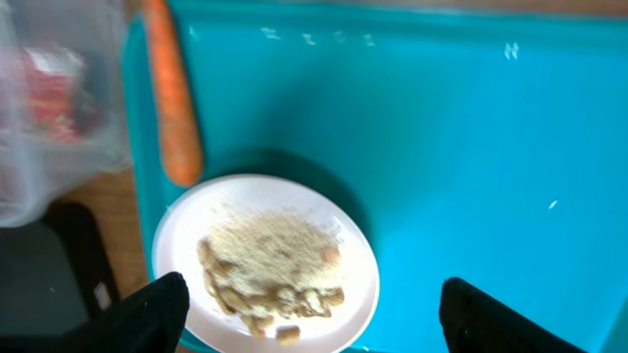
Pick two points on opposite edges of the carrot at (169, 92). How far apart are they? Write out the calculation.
Real span: about 2.3 cm
Edges: (154, 95), (189, 90)
Span in pixels = sqrt((189 - 154)^2 + (95 - 90)^2) = 35 px
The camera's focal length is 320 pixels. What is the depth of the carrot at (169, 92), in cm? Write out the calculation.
Depth = focal length * real span / span in pixels = 320 * 2.3 / 35 = 21.0 cm
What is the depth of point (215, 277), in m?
0.28
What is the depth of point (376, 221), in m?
0.25
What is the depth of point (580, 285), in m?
0.25
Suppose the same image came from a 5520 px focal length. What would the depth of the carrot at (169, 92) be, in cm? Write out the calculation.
Depth = focal length * real span / span in pixels = 5520 * 2.3 / 35 = 362.7 cm
